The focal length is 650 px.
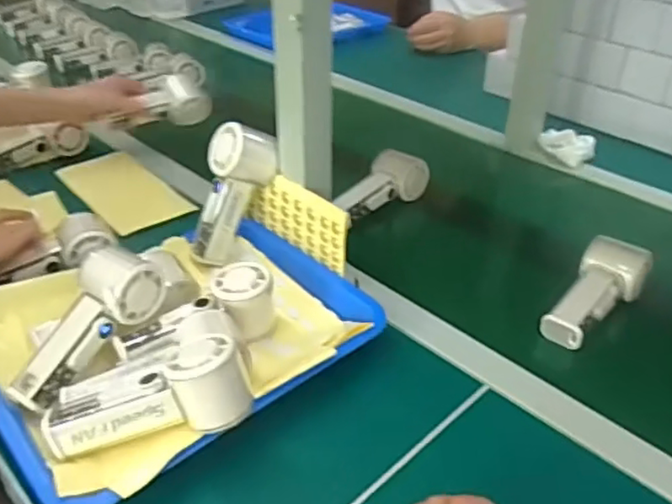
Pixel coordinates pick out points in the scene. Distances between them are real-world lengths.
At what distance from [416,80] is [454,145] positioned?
0.993ft

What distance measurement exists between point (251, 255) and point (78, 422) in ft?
0.950

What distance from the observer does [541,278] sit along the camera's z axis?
3.866 ft

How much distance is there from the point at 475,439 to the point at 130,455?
0.283 metres

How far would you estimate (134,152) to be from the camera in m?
0.947

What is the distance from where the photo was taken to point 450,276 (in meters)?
1.087

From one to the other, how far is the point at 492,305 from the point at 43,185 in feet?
2.399

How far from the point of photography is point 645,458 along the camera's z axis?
21.02 inches

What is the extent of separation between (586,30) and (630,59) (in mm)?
82

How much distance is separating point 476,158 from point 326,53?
645mm

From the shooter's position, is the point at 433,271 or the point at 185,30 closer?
the point at 433,271

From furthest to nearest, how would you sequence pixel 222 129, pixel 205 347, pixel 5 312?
pixel 222 129
pixel 5 312
pixel 205 347

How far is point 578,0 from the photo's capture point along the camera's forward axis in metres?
1.004

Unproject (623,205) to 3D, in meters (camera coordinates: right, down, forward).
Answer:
(0.471, -0.077, 1.057)

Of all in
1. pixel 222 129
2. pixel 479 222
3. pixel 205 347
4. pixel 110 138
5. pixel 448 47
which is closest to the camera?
pixel 205 347

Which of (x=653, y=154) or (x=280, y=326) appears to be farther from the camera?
(x=653, y=154)

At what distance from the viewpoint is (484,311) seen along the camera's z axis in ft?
3.575

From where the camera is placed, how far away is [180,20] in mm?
1507

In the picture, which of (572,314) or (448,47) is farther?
(448,47)

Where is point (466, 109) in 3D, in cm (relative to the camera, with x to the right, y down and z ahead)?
(29.3, -31.9, 144.4)

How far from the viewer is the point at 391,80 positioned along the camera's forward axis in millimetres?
1460

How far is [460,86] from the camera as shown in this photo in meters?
1.432

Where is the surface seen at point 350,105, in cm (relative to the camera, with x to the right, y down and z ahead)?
(2.8, -28.2, 124.6)
